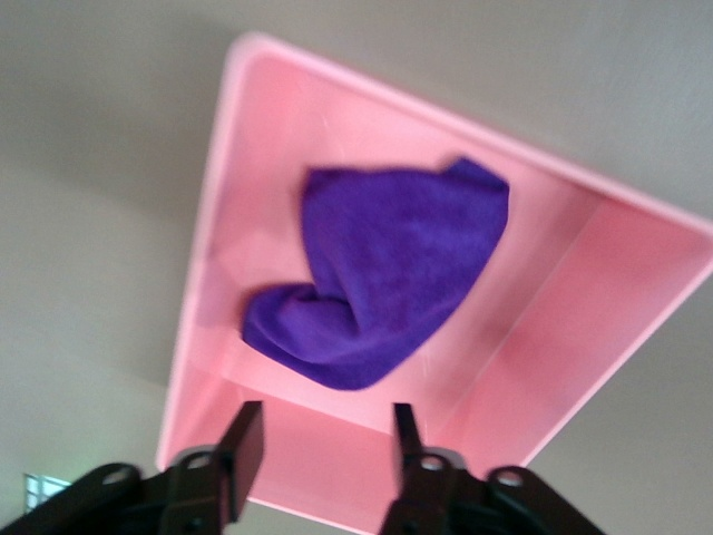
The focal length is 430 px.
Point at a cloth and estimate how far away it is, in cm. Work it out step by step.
Position in the image: (399, 240)
Opposite edges: (302, 225), (459, 304)
Size in pixels = √((459 - 302)² + (304 - 225)²) = 176 px
Actual size ≈ 13.1 cm
Depth = focal length × actual size / size in pixels = 430 × 13.1 / 176 = 32.0 cm
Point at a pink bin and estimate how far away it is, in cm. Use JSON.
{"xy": [595, 261], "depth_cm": 28.2}
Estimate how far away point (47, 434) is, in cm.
48.6
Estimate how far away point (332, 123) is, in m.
0.28
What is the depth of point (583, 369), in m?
0.26
